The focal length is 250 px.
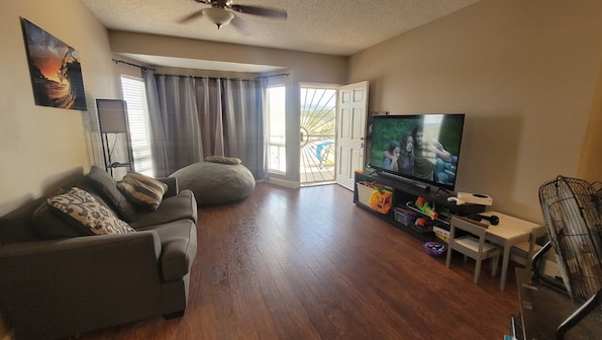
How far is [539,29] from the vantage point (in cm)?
213

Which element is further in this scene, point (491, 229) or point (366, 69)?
point (366, 69)

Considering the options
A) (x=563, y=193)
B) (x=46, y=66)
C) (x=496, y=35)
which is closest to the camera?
(x=563, y=193)

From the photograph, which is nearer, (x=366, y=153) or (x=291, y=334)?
(x=291, y=334)

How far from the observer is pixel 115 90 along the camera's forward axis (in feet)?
11.5

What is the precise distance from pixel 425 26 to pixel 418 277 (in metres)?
2.88

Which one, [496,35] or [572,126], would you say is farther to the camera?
[496,35]

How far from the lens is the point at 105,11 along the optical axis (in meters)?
2.80

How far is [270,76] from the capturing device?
4.71 meters

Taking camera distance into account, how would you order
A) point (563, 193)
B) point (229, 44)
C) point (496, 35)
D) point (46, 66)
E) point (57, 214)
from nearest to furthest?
point (563, 193), point (57, 214), point (46, 66), point (496, 35), point (229, 44)

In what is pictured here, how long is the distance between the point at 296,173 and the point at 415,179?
7.61ft

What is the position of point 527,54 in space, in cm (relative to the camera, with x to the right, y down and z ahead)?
(195, -100, 222)

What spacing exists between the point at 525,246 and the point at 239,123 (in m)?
4.36

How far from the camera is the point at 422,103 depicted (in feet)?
10.6

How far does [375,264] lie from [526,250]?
122cm

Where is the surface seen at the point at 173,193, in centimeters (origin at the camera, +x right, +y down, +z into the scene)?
(-147, 27, 287)

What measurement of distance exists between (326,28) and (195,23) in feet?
5.45

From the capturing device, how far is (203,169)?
382 cm

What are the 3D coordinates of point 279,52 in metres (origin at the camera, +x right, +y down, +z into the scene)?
(-0.37, -1.98, 4.26)

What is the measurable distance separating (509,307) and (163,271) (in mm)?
2352

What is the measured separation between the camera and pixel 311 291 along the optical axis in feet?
6.31

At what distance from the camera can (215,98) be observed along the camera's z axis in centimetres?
463

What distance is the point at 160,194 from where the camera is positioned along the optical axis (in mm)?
2436
